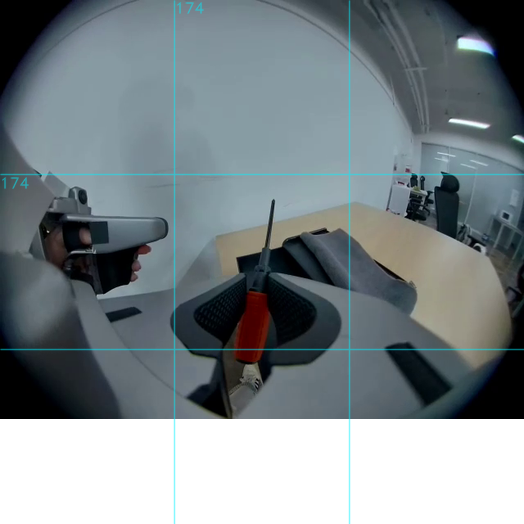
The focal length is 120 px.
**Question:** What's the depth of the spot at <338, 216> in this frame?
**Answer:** The camera depth at the spot at <338, 216> is 57.1cm.

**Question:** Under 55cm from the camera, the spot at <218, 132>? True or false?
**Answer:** true

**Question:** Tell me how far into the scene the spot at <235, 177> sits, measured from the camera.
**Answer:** The camera is separated from the spot at <235, 177> by 43.3cm.

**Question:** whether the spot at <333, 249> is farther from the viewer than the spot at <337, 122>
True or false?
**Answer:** false

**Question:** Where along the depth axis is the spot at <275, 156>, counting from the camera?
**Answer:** The distance from the camera to the spot at <275, 156> comes out to 47.1cm.

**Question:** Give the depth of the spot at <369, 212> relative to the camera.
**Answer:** In this image, the depth of the spot at <369, 212> is roughly 59.8cm.

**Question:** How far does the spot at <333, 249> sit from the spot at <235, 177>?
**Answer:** A straight line from the spot at <235, 177> to the spot at <333, 249> would be 37.3cm long.

